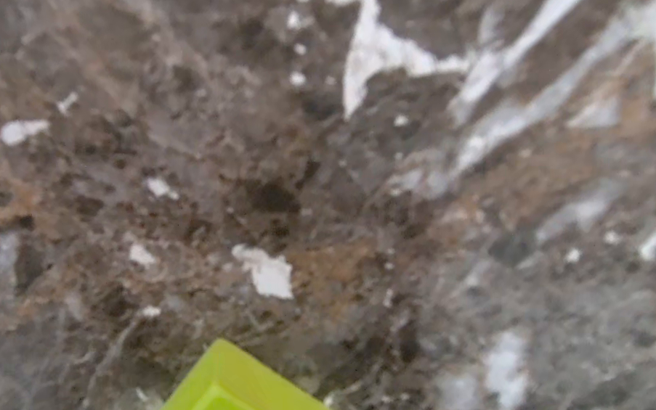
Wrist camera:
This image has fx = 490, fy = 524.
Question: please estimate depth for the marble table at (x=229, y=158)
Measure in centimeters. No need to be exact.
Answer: 8 cm

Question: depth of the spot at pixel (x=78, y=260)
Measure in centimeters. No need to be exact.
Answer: 8 cm

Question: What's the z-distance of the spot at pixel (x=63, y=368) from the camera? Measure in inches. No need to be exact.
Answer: 3 in

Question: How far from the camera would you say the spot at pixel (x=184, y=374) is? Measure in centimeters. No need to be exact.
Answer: 9 cm

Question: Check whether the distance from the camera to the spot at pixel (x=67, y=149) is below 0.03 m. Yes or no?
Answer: no

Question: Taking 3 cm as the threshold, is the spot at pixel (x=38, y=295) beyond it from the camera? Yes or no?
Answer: yes

